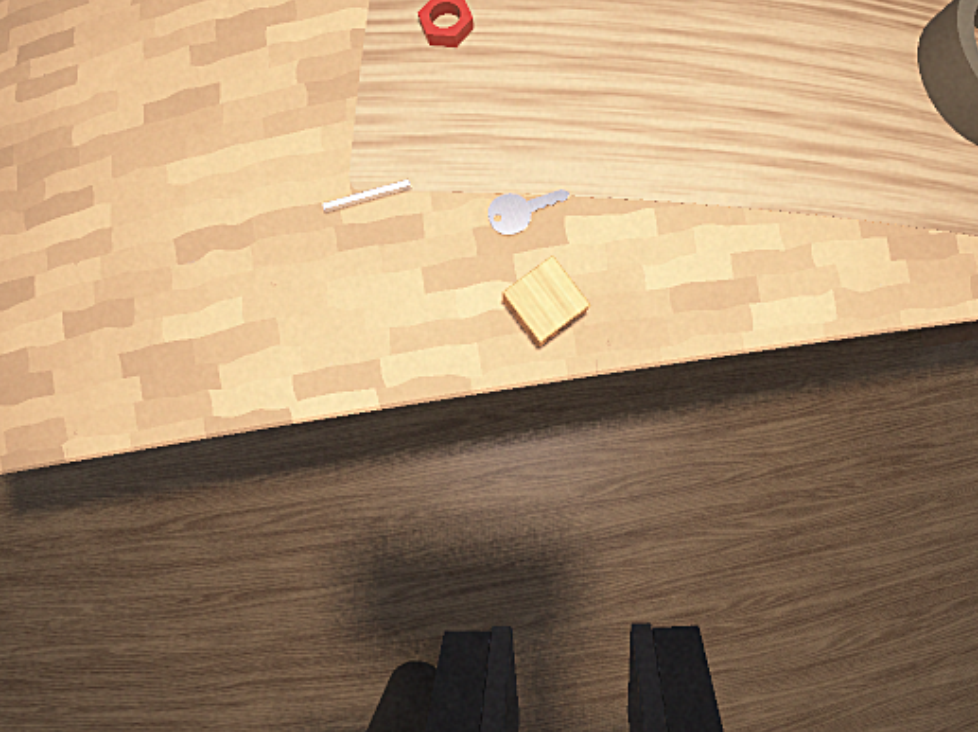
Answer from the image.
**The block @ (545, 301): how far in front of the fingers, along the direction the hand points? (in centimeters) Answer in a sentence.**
Along where the gripper points, the separation between its tips and the block @ (545, 301) is 26.9 cm.

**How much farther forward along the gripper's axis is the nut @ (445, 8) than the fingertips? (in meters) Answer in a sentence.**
The fingertips would come level with the nut @ (445, 8) after a forward move of 0.353 m.

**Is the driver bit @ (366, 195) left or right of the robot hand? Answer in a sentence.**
With respect to the fingers, the driver bit @ (366, 195) is located on the left.

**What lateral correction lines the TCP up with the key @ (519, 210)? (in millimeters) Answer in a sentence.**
The left/right displacement of the key @ (519, 210) relative to the tool tip is 22 mm to the left.

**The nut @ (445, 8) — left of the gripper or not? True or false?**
true

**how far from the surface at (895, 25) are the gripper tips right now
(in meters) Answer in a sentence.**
The surface at (895, 25) lies roughly 0.449 m from the fingertips.

